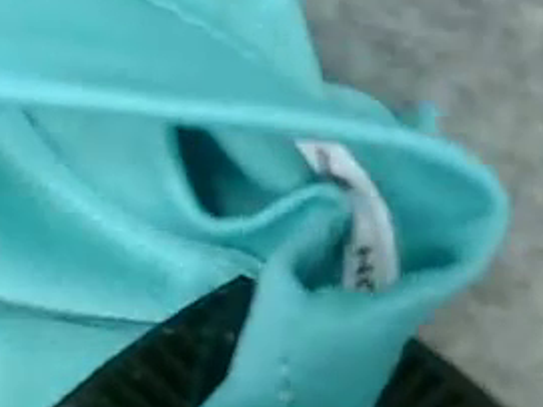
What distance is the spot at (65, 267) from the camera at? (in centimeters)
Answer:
approximately 14.3cm
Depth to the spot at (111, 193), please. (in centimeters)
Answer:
approximately 14.1cm
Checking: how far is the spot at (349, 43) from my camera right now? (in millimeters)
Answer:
approximately 147mm
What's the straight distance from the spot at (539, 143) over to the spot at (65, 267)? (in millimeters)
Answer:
approximately 84mm
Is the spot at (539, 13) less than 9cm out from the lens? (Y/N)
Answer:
N
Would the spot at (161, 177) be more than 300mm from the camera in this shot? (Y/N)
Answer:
N
